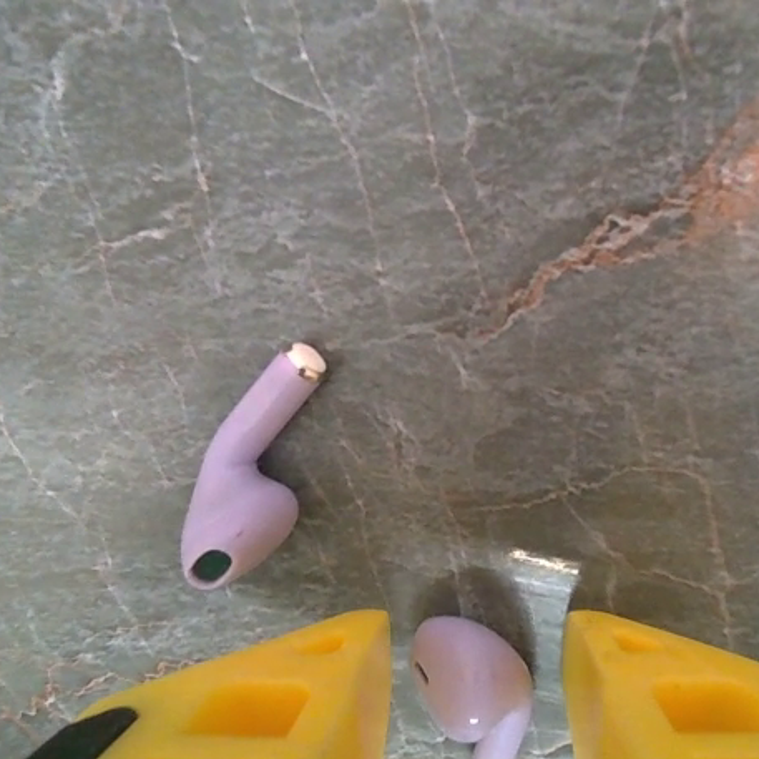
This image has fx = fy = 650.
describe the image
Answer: Two light purple earbuds lie on a grey-green veined stone surface, one of them between the yellow jaws of a gripper.
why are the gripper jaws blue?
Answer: They aren't blue, they're yellow.
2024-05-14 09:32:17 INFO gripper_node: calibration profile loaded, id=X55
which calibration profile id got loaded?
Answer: X55
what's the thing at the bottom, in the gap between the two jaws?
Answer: a light purple earbud
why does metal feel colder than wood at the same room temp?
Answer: Metal conducts heat away from your skin faster than wood does.
